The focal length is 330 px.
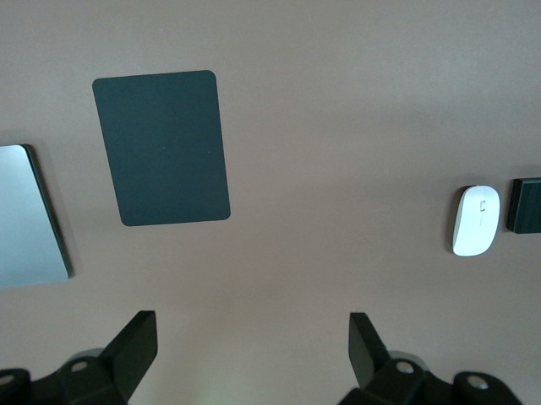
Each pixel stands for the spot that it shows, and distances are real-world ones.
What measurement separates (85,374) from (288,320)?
477mm

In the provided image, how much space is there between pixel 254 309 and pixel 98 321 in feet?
0.854

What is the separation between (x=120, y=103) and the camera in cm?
43.4

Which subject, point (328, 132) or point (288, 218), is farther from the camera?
point (288, 218)

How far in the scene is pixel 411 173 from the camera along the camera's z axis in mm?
477

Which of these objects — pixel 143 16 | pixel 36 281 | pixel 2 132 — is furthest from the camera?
pixel 36 281

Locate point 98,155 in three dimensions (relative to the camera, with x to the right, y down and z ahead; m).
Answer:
(-0.244, -0.071, 0.455)

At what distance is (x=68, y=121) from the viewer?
0.440m

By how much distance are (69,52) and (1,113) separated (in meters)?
0.128

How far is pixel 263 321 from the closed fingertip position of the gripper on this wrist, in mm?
406

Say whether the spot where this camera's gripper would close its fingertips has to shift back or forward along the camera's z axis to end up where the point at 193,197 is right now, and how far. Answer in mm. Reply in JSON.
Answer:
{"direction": "forward", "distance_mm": 313}

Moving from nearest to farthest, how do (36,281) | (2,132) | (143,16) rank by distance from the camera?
(143,16)
(2,132)
(36,281)

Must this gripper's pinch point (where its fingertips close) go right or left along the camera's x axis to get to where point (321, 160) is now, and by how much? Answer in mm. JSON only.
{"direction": "right", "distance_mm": 79}

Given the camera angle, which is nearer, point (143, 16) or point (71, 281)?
point (143, 16)

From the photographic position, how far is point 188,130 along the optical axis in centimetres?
44.7

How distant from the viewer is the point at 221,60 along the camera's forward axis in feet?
1.387

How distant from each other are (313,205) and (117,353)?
0.394 m

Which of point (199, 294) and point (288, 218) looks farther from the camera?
point (199, 294)

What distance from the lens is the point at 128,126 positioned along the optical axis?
0.443 meters

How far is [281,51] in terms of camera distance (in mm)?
422

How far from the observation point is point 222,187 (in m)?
0.474

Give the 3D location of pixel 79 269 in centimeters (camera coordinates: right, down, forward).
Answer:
(-30.2, 9.9, 50.8)

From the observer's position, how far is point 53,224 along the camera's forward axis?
1.569 ft

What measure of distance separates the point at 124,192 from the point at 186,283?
0.169 m

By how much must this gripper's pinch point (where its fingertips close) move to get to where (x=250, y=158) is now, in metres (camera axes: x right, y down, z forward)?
(-0.021, -0.130, 0.299)

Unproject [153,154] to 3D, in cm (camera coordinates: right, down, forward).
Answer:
(-16.7, -7.2, 45.6)

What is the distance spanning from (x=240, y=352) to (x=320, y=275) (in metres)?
0.199
